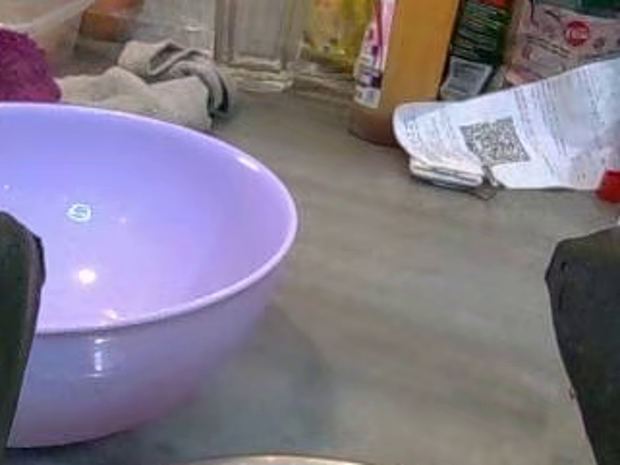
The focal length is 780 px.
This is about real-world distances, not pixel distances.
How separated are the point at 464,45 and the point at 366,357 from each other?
1.012 feet

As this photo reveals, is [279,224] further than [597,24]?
No

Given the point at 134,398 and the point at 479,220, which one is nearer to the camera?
the point at 134,398

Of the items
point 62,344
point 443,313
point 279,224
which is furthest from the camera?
point 443,313

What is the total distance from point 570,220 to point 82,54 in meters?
0.364

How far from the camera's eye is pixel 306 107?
55.6 cm

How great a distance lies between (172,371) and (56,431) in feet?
0.111

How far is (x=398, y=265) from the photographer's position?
1.164 feet

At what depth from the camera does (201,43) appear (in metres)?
0.631

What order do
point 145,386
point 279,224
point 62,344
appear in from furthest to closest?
point 279,224 → point 145,386 → point 62,344

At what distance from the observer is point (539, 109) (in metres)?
0.496

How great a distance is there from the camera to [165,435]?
0.222 m

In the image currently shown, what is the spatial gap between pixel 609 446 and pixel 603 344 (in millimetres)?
11

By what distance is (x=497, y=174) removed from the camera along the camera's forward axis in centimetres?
47.0

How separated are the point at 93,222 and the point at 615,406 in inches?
8.50

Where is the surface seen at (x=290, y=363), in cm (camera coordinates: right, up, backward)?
(-0.7, -4.5, -26.9)

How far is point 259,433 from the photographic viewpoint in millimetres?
232

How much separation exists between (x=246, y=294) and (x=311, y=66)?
0.455 meters

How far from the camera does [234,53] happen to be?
1.907 feet

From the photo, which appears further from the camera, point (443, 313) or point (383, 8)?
point (383, 8)

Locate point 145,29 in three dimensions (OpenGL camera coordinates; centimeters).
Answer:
(-13.7, 16.9, -64.9)

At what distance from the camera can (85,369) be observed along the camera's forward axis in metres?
0.176

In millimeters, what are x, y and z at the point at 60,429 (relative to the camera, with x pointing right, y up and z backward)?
(-63, -50, -196)
